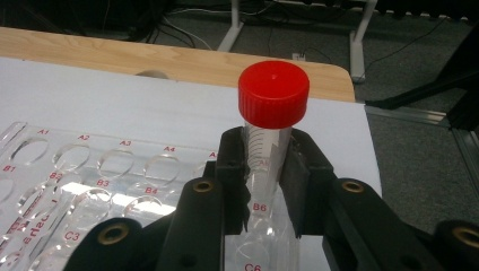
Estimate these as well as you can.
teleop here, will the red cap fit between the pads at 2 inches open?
yes
